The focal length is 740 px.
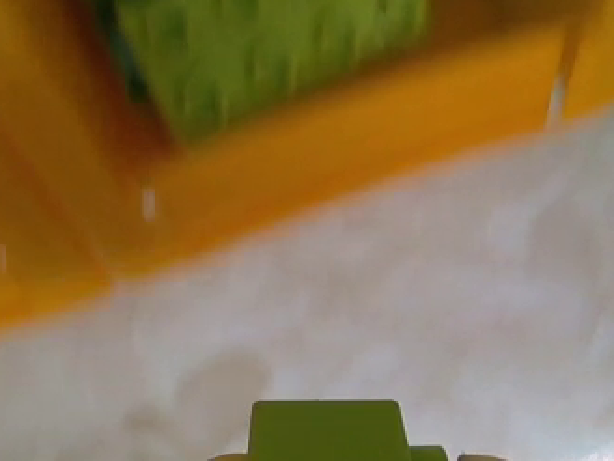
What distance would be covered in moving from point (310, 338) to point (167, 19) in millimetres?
91

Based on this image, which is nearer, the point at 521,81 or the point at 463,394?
the point at 521,81

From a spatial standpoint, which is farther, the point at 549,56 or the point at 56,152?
the point at 549,56

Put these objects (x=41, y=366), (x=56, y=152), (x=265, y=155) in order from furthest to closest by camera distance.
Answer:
(x=41, y=366) → (x=265, y=155) → (x=56, y=152)

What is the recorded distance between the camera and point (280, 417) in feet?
0.298

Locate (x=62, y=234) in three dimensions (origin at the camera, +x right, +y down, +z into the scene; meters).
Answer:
(-0.046, 0.001, 0.140)

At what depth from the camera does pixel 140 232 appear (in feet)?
0.487

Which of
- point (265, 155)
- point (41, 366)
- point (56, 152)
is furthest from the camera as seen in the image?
point (41, 366)

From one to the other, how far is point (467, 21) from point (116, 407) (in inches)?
5.31

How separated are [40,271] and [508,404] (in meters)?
0.129

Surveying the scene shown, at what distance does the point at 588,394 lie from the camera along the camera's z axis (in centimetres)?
20.5

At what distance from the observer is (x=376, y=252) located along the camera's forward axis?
19.6 cm

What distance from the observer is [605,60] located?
0.500 feet

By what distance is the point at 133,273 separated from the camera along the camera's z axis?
0.517 ft

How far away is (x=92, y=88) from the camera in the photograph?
0.142 metres

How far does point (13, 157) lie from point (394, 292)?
10.8cm

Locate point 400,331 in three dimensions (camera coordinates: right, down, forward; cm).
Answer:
(2.6, 2.7, 19.9)

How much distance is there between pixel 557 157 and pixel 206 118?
101 mm

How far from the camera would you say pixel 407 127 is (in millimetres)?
155

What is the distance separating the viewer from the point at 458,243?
19.8 cm

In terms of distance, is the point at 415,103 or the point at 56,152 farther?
the point at 415,103

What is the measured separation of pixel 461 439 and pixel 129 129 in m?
0.122

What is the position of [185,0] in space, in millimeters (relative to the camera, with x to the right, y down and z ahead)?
(-24, -46, 148)
